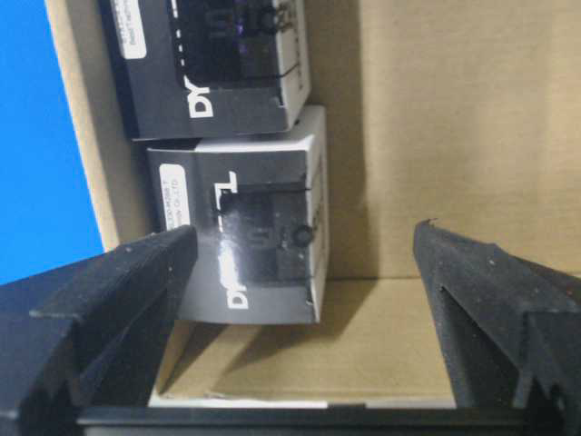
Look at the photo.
<question>Figure out the depth difference between the point at 497,136 and the closer point at 229,73
Report lengths in centimetres. Number only.</question>
<answer>5.0</answer>
<question>Hey, which is nearer the camera, the box seen at 241,228 or the point at 83,57?</question>
<answer>point at 83,57</answer>
<question>Depth to the point at 408,349, please. Report lengths in centimetres. Number only.</question>
<answer>19.7</answer>
<question>i need the depth for the point at 300,95
Report lengths in centimetres. Number only.</question>
<answer>18.1</answer>
<question>Can you tell how far the point at 448,324 is from the camera in centimetres? Number only.</question>
<answer>13.7</answer>
<question>Say the depth of the point at 60,227. Report lengths in centimetres. Number only.</question>
<answer>24.8</answer>
